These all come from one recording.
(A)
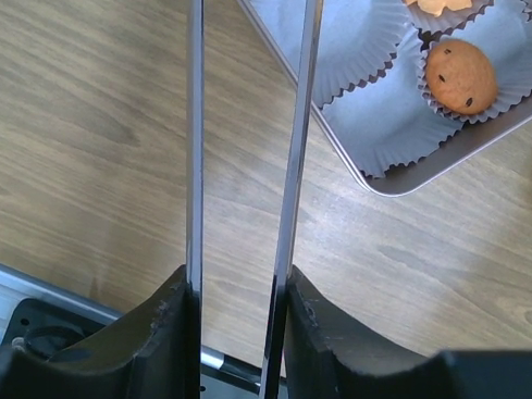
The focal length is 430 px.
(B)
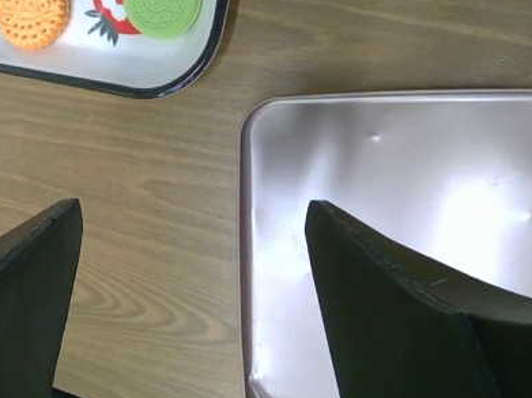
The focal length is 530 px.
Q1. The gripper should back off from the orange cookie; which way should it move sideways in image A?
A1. Left.

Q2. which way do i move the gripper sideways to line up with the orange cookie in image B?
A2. Left.

